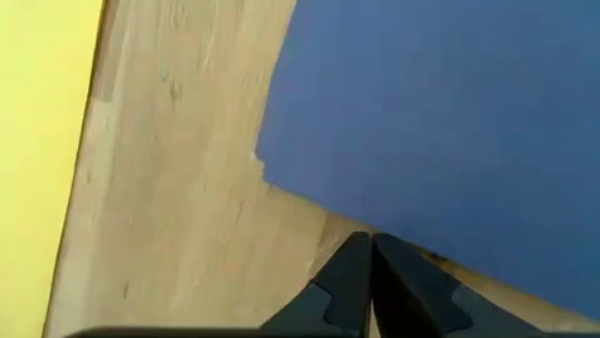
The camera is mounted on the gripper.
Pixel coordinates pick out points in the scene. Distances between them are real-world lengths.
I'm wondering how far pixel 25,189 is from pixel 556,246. 0.180 m.
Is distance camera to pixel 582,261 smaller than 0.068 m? No.
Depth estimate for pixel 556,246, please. 0.097 m.
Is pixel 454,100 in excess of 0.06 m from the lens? Yes.
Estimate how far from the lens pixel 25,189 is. 0.160 m.
